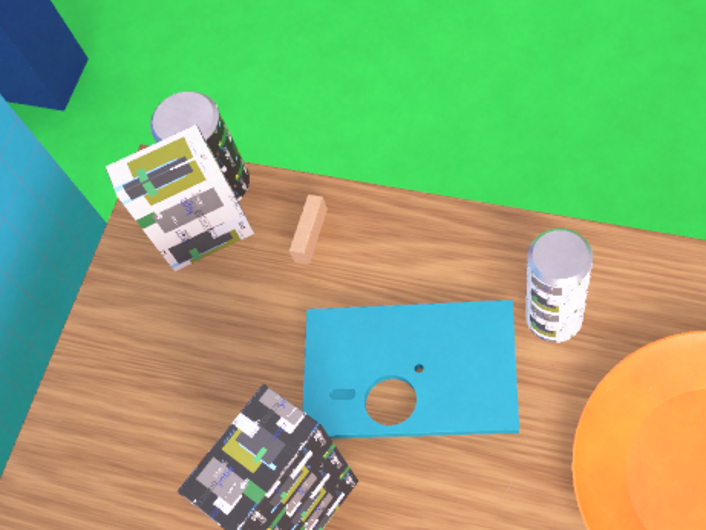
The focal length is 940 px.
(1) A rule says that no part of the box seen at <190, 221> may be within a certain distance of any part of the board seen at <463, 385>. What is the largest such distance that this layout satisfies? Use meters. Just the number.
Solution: 0.11
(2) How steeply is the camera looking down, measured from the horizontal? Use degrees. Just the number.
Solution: 62
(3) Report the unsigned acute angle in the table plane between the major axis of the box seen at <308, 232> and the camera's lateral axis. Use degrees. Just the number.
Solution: 74
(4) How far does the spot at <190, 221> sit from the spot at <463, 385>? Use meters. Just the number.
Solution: 0.30
